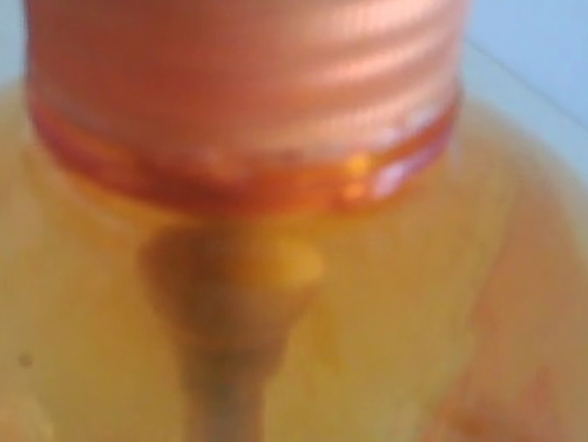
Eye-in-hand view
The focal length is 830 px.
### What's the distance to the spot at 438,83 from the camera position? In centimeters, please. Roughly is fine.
~50 centimeters

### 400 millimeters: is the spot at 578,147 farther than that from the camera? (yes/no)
yes

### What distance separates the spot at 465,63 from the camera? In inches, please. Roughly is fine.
~21 inches

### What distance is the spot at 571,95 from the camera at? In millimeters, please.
~553 millimeters

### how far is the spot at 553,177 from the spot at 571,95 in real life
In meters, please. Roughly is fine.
~0.07 meters

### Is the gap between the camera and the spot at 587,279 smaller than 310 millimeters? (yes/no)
no

